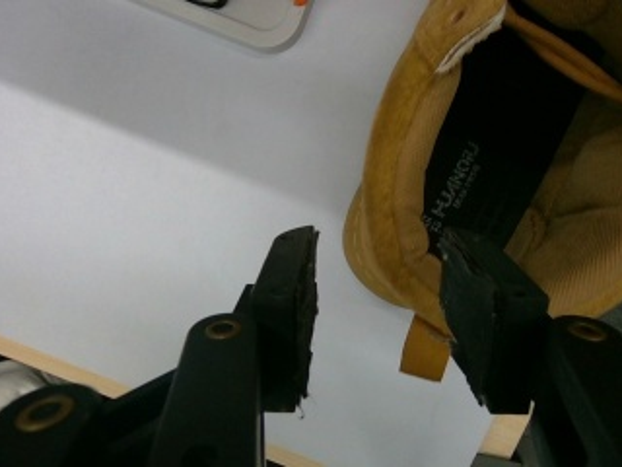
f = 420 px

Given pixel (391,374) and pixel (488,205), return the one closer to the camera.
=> pixel (488,205)
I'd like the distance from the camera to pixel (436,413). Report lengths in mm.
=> 278
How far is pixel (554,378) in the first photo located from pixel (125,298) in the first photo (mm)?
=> 277
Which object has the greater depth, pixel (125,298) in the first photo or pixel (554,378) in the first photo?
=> pixel (125,298) in the first photo
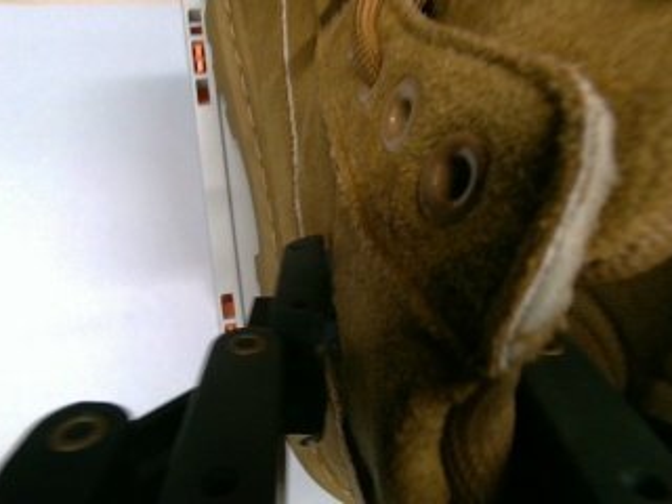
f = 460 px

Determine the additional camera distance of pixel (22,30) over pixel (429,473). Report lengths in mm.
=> 246
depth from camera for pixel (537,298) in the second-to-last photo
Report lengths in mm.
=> 71
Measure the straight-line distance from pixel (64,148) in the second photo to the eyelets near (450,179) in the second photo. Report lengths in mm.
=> 335
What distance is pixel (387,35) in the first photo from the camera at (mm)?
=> 250
